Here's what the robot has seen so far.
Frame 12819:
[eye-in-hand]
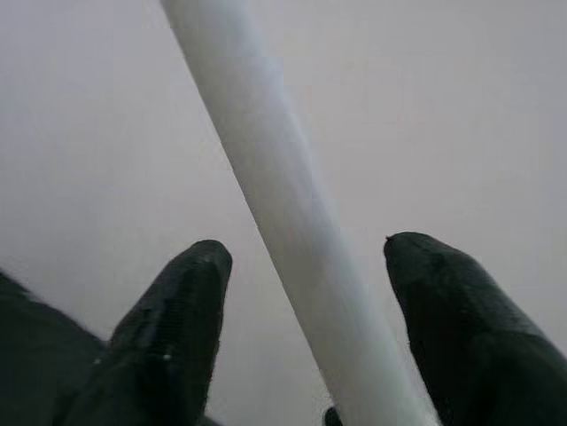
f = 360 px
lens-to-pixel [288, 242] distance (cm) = 10.4
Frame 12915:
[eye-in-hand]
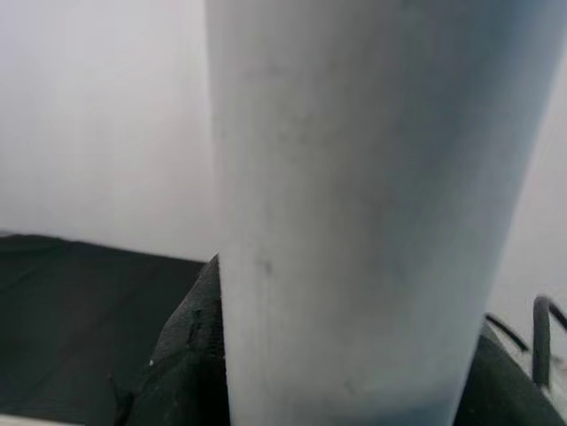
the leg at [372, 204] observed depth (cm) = 4.6
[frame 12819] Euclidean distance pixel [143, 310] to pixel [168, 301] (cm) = 0.4
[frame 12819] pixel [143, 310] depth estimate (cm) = 6.6
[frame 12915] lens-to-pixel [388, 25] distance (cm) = 3.8
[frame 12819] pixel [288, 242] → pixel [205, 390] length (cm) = 4.4
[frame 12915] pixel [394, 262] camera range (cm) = 4.9
